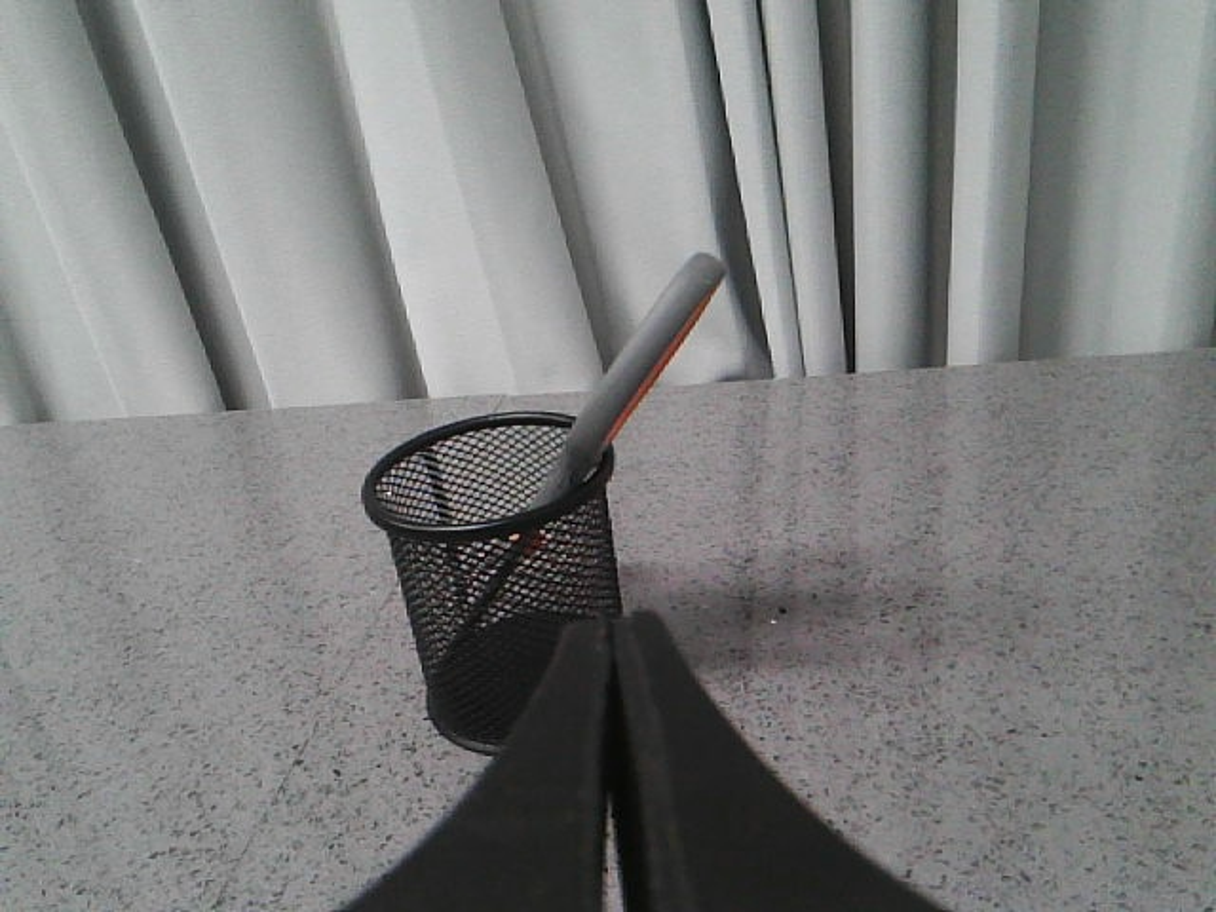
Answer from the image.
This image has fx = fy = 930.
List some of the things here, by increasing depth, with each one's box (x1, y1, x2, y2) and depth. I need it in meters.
1. black mesh pen holder: [363, 412, 621, 752]; 0.299 m
2. white curtain: [0, 0, 1216, 424]; 0.621 m

